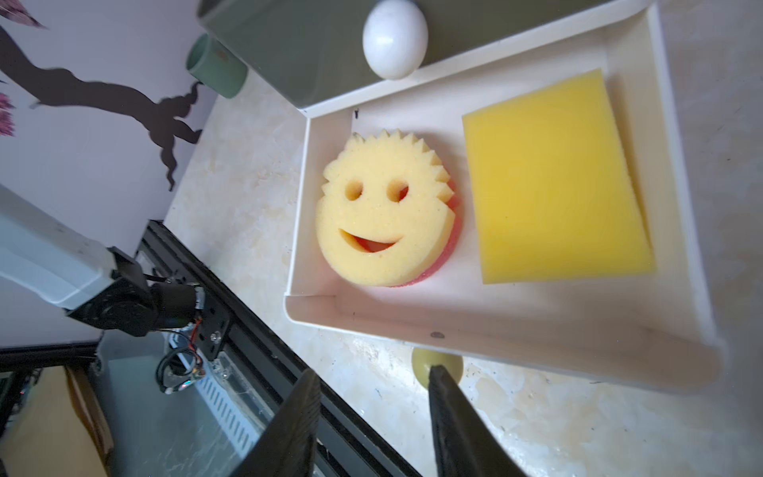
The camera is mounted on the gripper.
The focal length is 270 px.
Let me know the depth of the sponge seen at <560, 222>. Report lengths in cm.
13.4

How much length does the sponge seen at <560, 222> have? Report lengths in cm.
9.7

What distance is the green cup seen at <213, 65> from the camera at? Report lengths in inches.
19.9

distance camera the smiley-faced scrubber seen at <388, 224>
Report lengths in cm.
17.3

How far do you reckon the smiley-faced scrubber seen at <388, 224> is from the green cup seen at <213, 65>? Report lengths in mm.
540

